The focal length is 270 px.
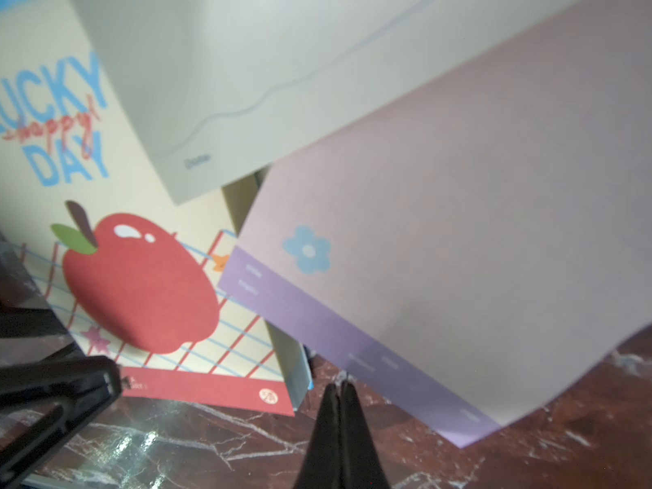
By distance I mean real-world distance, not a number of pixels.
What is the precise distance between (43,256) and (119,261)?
0.034m

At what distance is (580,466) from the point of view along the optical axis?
0.104 meters

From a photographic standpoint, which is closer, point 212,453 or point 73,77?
point 73,77

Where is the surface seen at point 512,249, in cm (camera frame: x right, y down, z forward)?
(4.3, 0.1, 6.1)

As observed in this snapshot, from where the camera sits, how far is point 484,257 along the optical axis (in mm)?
63

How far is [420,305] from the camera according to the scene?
0.244 feet

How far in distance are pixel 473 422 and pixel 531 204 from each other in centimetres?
6.8

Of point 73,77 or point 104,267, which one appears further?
point 104,267

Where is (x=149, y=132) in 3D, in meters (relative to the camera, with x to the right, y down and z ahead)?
(-0.043, -0.025, 0.068)

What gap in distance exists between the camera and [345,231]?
7.0cm

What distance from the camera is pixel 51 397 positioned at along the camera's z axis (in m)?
0.094

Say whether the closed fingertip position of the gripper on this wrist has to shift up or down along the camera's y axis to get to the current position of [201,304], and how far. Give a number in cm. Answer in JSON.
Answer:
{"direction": "up", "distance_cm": 3.0}

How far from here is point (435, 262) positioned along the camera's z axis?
0.222ft

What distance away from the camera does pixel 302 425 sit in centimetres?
13.7

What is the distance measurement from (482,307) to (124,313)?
4.85 inches

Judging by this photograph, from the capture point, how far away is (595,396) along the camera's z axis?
89 millimetres

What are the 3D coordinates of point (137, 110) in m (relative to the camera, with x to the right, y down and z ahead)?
(-0.045, -0.030, 0.067)

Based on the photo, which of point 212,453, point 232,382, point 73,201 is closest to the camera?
point 73,201

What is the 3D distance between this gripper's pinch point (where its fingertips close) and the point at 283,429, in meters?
0.066

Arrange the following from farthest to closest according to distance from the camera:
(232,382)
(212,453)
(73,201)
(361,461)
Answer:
(212,453)
(232,382)
(73,201)
(361,461)

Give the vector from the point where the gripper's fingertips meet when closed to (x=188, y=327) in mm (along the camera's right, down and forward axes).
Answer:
(-54, -21, 7)

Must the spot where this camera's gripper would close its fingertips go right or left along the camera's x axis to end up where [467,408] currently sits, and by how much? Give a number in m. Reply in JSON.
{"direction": "right", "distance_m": 0.040}

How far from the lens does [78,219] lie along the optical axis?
9.2cm

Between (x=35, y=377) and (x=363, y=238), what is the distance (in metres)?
0.110

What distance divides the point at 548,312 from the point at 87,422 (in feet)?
0.493

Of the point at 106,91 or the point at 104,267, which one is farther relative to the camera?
the point at 104,267

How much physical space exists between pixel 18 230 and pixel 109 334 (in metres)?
0.046
